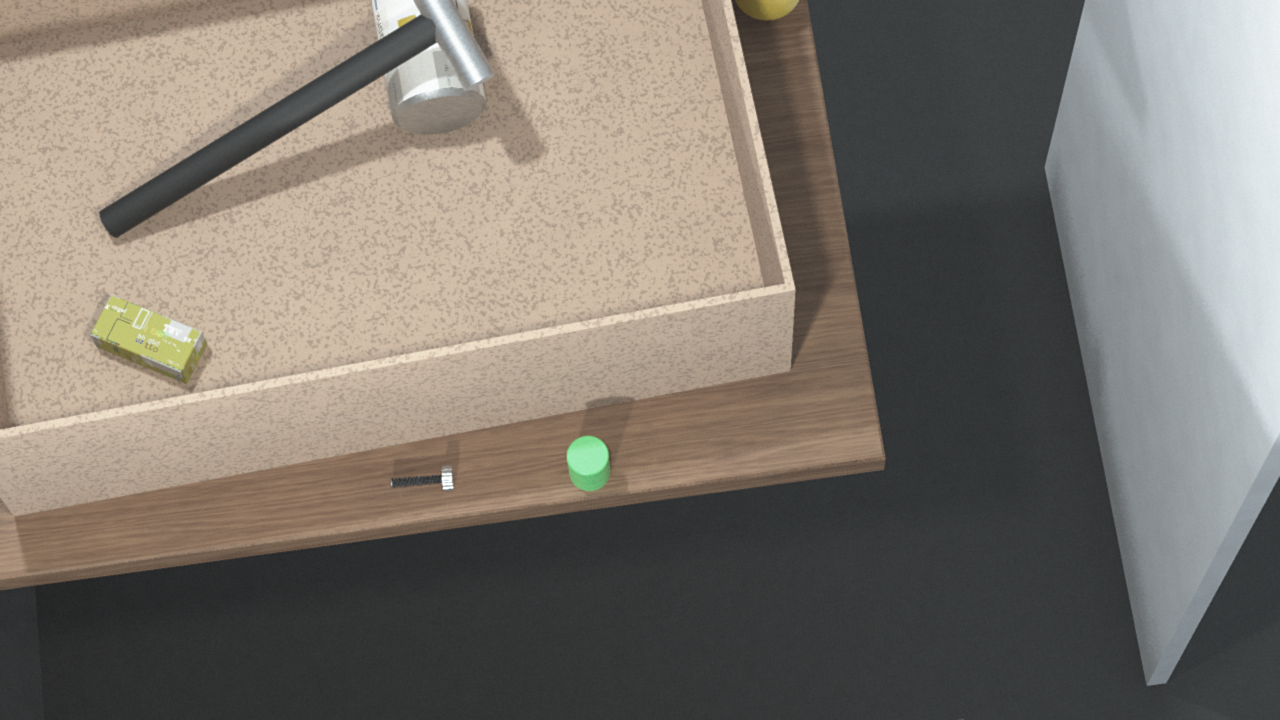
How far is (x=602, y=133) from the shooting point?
243.8 cm

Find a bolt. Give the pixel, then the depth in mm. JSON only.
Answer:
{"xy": [428, 480], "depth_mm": 2333}

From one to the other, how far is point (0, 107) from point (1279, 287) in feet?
3.306

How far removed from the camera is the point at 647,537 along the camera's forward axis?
125.94 inches

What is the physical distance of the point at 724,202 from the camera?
7.924ft

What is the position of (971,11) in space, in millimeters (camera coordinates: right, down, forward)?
(364, -382, 3396)

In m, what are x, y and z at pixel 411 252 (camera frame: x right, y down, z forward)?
(-0.178, -0.084, 2.408)

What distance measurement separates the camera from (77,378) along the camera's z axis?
93.64 inches

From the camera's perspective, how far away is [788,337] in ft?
7.543

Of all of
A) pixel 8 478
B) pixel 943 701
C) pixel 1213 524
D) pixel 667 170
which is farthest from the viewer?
pixel 943 701

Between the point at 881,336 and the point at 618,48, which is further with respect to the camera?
the point at 881,336

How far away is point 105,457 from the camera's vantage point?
2.263 m

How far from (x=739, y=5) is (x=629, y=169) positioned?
158mm

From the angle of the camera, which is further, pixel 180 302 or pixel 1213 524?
pixel 1213 524

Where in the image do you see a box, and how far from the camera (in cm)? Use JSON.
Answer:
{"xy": [149, 339], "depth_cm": 235.7}

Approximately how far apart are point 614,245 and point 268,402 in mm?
330

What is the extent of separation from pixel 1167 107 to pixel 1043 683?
736 mm

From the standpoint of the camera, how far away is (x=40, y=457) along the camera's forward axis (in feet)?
7.342

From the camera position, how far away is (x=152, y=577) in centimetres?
319.8
